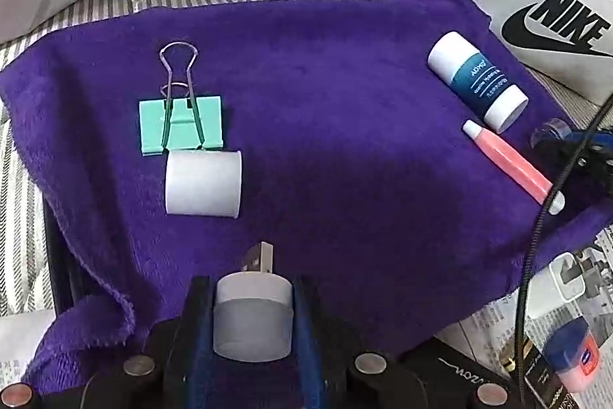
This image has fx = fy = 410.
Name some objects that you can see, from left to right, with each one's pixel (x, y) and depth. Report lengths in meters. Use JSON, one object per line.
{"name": "mint green binder clip", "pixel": [168, 124], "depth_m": 0.196}
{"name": "white cylinder", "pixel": [198, 182], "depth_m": 0.165}
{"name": "white cylinder", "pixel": [253, 311], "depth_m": 0.106}
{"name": "white cylinder", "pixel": [483, 87], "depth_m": 0.237}
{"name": "pink pen", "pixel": [499, 152], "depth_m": 0.225}

